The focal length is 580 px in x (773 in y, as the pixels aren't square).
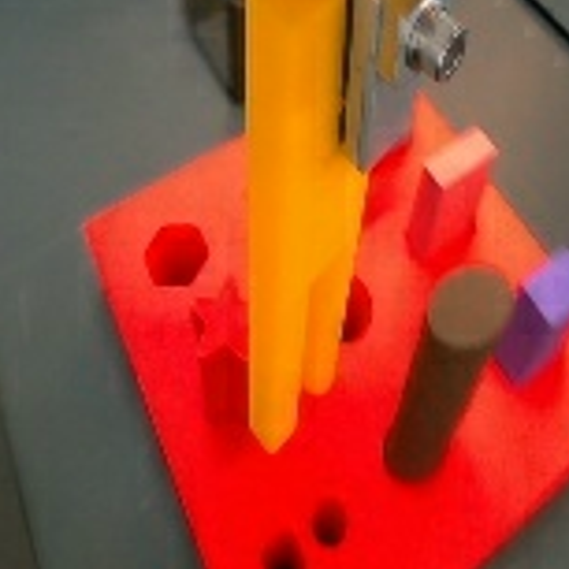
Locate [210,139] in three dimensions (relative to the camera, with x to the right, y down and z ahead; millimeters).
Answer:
(-56, -83, 442)

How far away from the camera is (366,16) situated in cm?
11.3

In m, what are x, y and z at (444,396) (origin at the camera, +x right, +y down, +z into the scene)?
(0.061, 0.032, 0.224)

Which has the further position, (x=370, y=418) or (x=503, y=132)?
(x=503, y=132)

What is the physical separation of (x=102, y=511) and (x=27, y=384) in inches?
3.08

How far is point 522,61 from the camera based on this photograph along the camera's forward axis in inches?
19.15

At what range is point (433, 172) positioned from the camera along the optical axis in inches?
11.75

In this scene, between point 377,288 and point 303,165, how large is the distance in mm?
200

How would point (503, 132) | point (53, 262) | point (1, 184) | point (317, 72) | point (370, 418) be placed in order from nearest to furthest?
point (317, 72) → point (370, 418) → point (53, 262) → point (1, 184) → point (503, 132)

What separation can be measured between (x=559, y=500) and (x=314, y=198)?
25.8cm

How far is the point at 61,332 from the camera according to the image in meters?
0.37

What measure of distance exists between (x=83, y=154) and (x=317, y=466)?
10.30 inches

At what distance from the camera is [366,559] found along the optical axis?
271 millimetres

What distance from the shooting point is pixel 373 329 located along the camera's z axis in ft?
1.05

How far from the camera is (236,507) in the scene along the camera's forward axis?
28.0 centimetres

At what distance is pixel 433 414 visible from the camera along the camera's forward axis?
0.23 meters

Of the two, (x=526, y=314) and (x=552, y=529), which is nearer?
(x=526, y=314)

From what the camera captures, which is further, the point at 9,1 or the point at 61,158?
the point at 9,1

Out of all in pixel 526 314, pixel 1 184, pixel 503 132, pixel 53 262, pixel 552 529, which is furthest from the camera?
pixel 503 132

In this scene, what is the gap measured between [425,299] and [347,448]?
0.08m

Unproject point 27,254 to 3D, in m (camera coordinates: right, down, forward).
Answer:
(-0.172, -0.015, 0.396)

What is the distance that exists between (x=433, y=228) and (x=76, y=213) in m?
0.25

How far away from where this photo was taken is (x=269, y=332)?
0.18 meters
